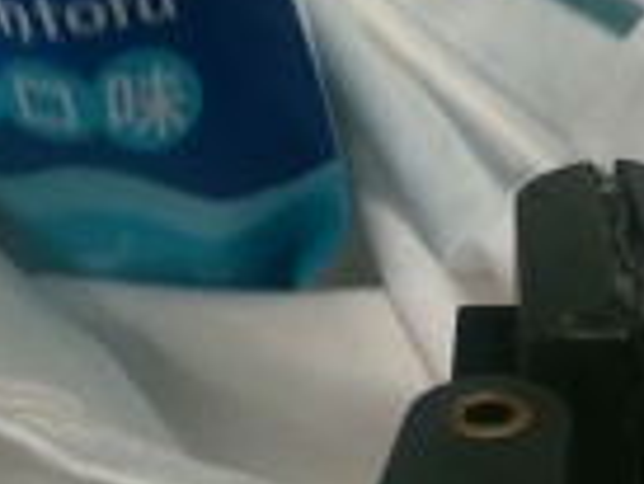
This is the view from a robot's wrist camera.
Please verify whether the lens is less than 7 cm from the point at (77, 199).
No
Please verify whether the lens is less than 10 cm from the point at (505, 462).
Yes
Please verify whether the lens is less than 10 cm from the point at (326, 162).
No
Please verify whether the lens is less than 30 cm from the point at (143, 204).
Yes
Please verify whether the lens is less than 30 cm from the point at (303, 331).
Yes
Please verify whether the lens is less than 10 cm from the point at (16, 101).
No
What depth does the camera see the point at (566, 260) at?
8.8 cm
